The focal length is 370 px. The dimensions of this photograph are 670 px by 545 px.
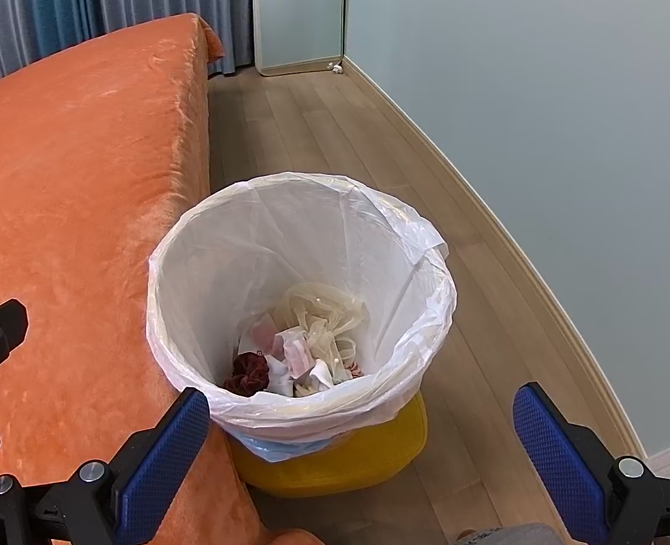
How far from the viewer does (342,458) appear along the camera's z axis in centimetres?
43.5

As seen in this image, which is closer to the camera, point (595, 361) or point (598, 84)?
point (598, 84)

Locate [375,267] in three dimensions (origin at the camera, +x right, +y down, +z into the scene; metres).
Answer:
(0.043, -0.005, 0.409)

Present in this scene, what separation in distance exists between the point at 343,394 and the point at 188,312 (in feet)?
0.569

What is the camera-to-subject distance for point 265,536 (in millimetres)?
323

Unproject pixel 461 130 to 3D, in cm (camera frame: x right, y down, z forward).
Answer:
(39.2, -45.3, 108.8)

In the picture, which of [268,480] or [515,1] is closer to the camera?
[268,480]

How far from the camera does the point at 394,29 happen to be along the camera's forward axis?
1.288m

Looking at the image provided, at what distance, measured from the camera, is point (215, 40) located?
125.9 cm

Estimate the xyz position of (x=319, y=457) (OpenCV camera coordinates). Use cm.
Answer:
(-2.3, 22.9, 43.1)

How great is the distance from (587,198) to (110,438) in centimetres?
91.0

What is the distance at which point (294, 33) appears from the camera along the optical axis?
174.0cm

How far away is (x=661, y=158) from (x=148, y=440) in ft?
2.633

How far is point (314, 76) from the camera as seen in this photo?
1.808 metres

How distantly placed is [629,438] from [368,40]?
181.5 centimetres

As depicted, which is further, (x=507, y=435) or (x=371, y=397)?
(x=507, y=435)

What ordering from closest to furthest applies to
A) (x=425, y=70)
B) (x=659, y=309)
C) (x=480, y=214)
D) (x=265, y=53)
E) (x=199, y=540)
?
(x=199, y=540), (x=659, y=309), (x=480, y=214), (x=425, y=70), (x=265, y=53)

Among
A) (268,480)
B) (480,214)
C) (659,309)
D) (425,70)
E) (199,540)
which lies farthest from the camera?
(425,70)

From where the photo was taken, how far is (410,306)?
1.162 feet

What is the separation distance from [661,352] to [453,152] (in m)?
0.878

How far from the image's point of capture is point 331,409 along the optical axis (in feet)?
0.742

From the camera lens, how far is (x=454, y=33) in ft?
3.151

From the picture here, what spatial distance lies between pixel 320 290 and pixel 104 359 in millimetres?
269
